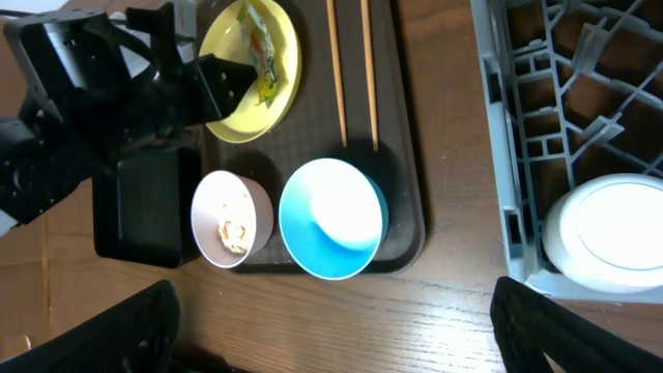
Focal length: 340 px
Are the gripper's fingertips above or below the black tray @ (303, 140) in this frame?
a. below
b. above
a
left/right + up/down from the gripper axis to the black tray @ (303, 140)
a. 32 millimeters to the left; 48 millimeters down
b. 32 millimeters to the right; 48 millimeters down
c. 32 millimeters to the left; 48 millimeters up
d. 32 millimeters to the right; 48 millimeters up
a
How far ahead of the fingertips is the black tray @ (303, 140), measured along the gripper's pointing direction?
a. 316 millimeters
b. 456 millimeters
a
